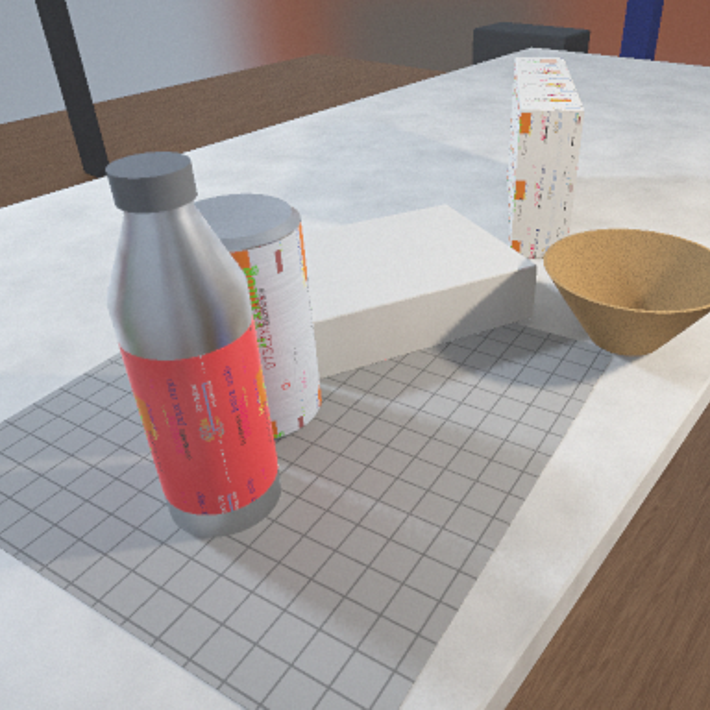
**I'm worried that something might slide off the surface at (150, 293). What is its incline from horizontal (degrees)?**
66 degrees

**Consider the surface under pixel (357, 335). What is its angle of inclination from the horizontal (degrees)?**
90 degrees

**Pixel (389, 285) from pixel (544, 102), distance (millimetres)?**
202 millimetres

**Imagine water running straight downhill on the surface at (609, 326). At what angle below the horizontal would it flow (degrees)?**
56 degrees

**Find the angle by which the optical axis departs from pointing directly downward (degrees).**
56 degrees

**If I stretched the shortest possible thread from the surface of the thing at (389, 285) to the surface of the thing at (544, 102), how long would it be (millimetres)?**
41 millimetres

